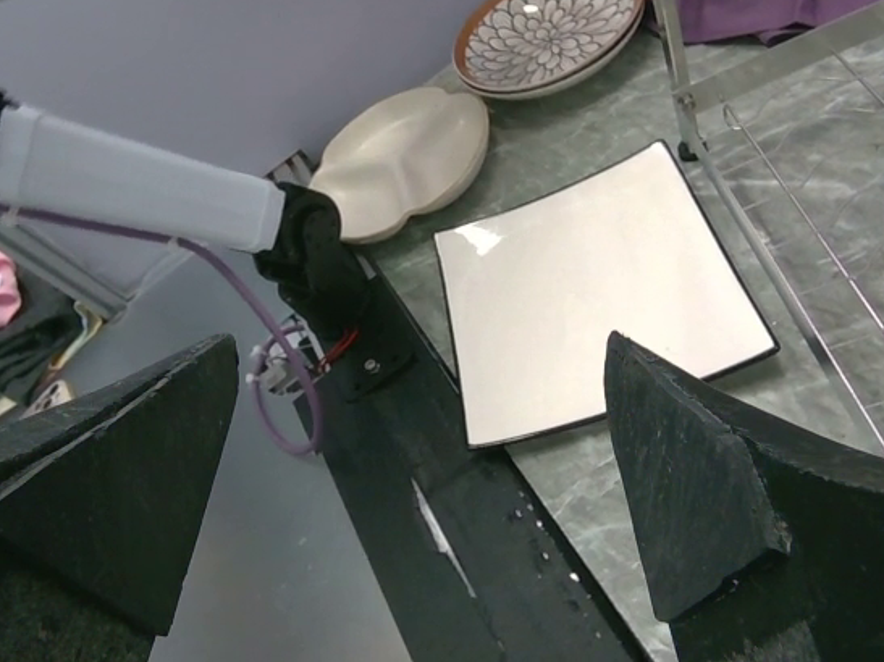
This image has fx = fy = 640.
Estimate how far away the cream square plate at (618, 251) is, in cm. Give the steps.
Real size ≈ 20.8 cm
Edges: (456, 347), (719, 246)
Apparent size = sqrt((719 - 456)^2 + (347 - 246)^2) = 282 px
Distance from the camera = focal length * real size / apparent size = 640 * 20.8 / 282 = 47.2 cm
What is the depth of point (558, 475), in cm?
42.8
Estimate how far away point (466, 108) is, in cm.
66.0
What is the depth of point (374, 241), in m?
0.62
